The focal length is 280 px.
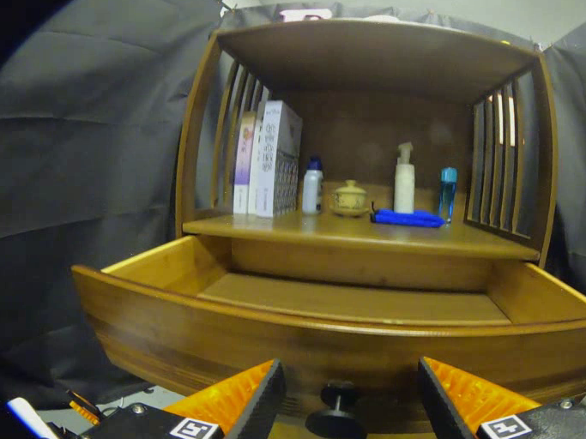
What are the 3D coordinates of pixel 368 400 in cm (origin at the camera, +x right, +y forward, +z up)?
(4.2, 13.8, -13.2)

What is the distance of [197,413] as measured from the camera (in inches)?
3.14

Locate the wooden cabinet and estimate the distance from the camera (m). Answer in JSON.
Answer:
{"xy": [196, 131], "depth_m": 0.396}

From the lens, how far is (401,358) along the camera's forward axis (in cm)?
13.1

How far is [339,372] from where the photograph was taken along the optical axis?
0.463 feet

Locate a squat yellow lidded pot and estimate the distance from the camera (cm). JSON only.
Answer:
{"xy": [350, 197], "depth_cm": 55.9}

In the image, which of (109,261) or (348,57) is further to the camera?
(109,261)

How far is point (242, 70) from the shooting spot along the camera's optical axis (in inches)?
19.71

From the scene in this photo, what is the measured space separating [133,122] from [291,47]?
0.689m

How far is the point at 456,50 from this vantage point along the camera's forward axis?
0.332m

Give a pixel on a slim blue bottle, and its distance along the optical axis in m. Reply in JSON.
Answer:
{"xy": [449, 191], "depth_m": 0.534}

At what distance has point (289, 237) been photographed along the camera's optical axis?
0.365m

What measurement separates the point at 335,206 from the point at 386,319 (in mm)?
309

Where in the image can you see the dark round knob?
(336, 417)

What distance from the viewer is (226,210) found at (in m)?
0.542

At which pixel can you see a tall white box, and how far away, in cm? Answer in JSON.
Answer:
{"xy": [274, 157], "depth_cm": 50.0}

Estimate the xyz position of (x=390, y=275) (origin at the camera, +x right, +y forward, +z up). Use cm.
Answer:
(16.6, 45.2, -11.0)

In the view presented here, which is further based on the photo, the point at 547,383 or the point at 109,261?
the point at 109,261

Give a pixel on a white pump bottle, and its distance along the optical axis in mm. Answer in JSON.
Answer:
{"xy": [404, 177], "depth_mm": 566}

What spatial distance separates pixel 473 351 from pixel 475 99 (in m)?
0.681

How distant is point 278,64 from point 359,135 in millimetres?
287

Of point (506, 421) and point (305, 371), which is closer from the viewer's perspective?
point (506, 421)

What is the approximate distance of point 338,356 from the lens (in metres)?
0.140
